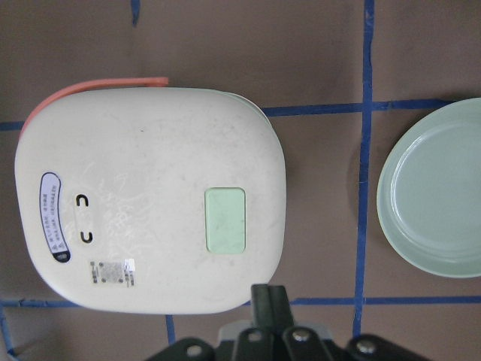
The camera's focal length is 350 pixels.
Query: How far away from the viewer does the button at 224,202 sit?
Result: That's 8.6 in.
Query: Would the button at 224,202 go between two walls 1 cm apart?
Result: no
